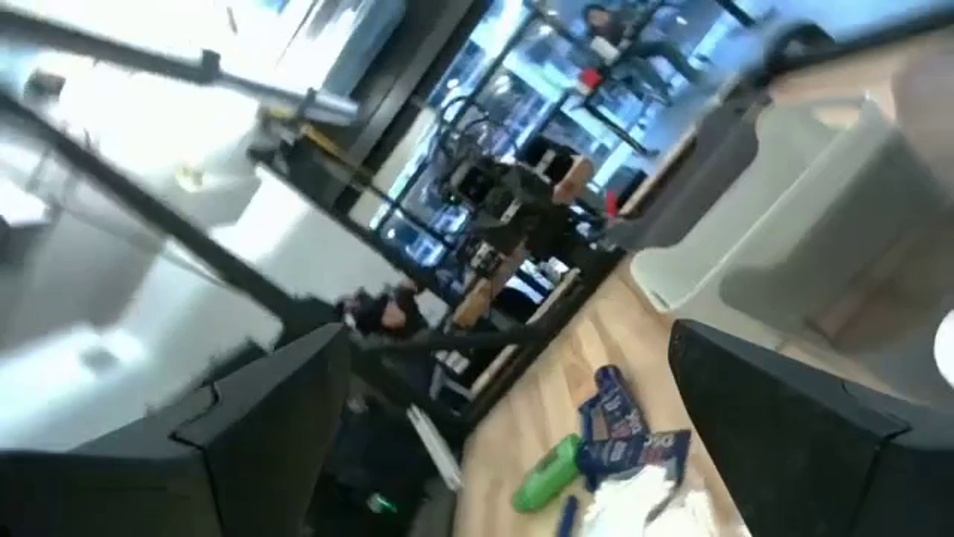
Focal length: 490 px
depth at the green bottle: 0.466 metres
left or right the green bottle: right
